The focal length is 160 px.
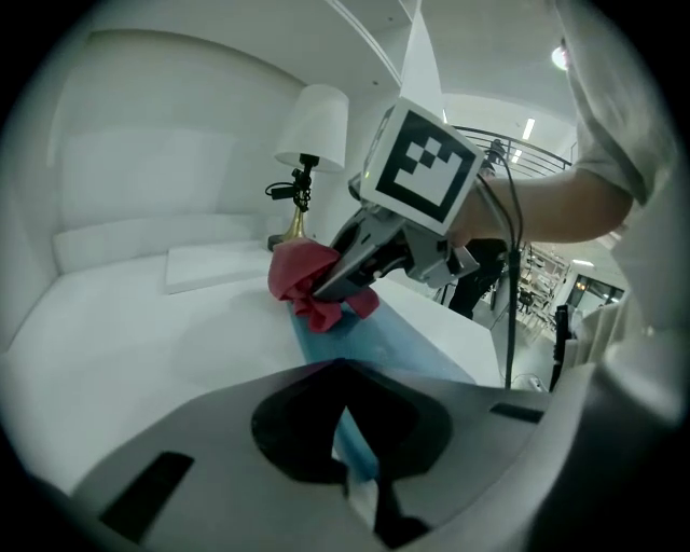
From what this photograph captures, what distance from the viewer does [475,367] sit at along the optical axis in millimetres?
165

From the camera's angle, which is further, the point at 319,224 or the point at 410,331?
the point at 319,224

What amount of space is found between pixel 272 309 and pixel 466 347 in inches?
11.24

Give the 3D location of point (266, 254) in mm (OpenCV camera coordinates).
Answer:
(-166, -51, 334)

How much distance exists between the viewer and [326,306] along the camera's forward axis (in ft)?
0.588

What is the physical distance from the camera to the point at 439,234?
10.0 centimetres

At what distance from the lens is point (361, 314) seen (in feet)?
0.642

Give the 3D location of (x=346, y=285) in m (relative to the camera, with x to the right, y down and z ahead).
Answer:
(0.003, 0.006, 0.153)

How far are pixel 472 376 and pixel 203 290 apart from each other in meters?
0.373

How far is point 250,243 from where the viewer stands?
379 mm

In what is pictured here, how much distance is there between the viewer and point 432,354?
0.174 metres

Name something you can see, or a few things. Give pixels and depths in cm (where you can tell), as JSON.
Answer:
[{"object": "white table", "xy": [129, 355]}, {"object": "blue notebook", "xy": [371, 347], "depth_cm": 16.4}, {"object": "flat white slab", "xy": [216, 264], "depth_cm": 24.0}, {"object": "cloth", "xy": [304, 283], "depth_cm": 16.5}]

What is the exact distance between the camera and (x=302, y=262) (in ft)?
0.513

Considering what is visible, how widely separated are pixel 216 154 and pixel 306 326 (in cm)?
44.1

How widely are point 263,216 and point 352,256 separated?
15.68 inches

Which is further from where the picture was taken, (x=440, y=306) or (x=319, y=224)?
(x=319, y=224)

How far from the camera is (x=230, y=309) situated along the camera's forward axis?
0.172m

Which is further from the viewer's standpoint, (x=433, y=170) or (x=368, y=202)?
(x=368, y=202)
